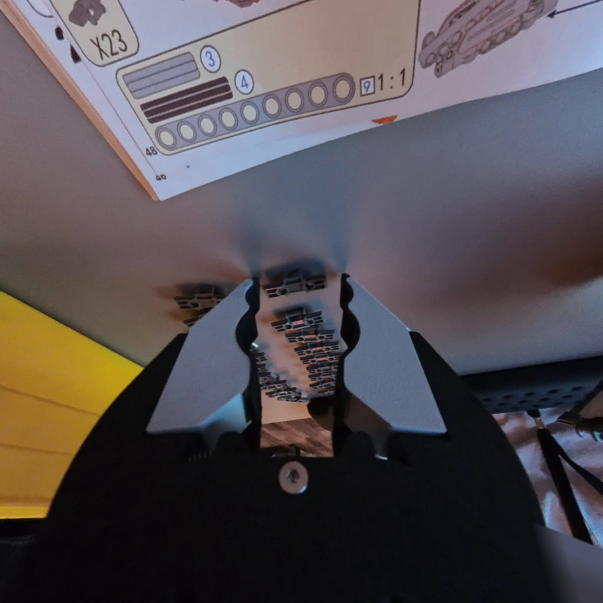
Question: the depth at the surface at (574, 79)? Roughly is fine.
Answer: around 9 cm

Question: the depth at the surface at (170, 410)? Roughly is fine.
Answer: around 7 cm

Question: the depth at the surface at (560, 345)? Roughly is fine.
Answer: around 23 cm

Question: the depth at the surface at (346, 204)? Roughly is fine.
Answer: around 12 cm

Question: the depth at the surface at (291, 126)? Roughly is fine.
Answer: around 9 cm

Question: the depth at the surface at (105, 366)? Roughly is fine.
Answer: around 20 cm

